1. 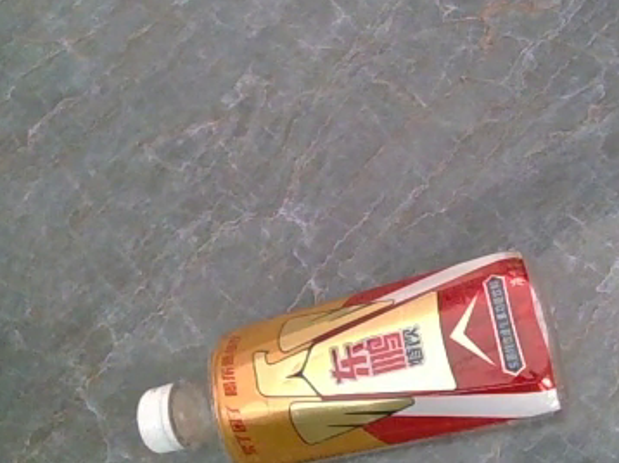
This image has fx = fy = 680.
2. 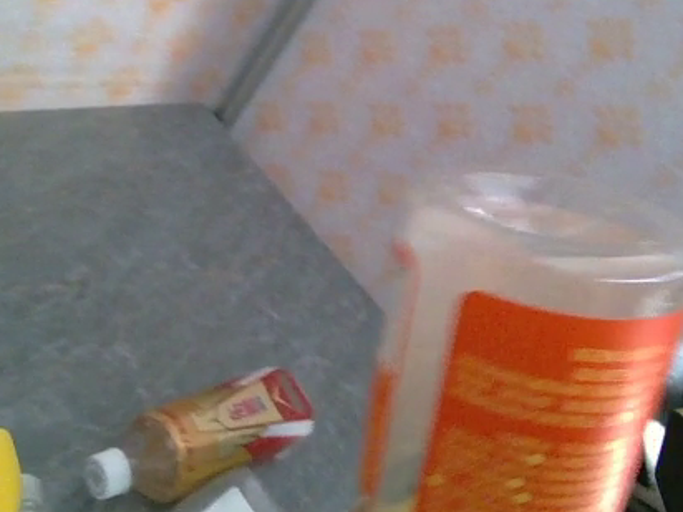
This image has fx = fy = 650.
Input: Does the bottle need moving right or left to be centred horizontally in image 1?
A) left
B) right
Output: A) left
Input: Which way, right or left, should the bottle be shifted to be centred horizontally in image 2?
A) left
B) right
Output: B) right
